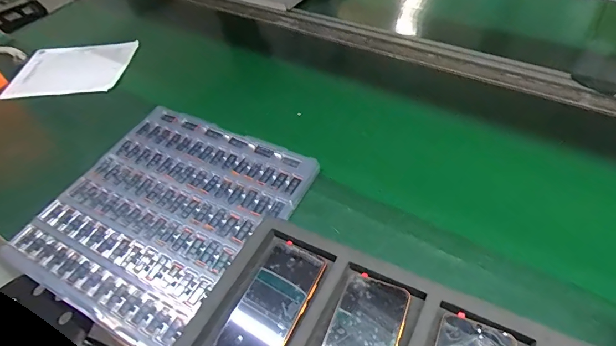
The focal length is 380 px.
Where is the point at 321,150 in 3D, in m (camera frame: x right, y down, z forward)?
(0.054, -0.090, 1.543)

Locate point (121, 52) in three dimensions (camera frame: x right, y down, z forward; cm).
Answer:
(-50.7, -32.6, 105.7)

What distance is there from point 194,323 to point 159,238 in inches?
8.80

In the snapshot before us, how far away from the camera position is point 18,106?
3.471ft

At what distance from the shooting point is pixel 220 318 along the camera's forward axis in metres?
0.456

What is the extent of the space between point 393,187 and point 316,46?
673mm

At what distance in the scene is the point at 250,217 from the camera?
0.633 meters

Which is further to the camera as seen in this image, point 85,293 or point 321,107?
point 321,107

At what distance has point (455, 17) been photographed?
184.6 cm

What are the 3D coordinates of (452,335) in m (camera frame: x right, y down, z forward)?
(0.159, 0.179, 0.407)

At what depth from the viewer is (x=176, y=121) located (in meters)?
0.810

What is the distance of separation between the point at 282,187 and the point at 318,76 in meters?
0.825

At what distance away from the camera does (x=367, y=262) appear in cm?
47.2

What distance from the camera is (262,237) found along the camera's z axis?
516 millimetres

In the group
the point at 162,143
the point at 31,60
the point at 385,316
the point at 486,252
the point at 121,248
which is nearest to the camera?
the point at 385,316

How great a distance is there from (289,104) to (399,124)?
47.2 cm

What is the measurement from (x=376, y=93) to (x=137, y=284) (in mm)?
1144

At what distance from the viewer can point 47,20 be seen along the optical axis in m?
1.379

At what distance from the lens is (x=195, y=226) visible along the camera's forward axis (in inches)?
24.96

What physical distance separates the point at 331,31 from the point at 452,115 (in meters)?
0.719

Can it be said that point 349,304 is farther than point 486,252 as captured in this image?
No

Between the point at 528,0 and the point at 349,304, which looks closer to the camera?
the point at 349,304

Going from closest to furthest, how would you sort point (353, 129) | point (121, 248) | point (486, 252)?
point (486, 252), point (121, 248), point (353, 129)
